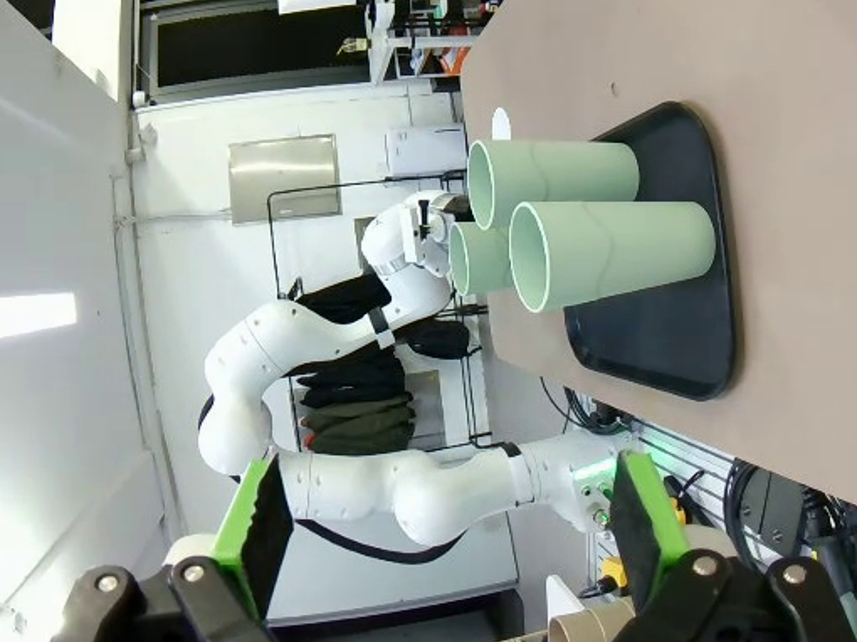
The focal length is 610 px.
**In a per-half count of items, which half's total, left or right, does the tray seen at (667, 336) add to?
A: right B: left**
A

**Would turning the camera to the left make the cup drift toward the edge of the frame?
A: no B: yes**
B

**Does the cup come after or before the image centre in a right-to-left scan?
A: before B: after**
A

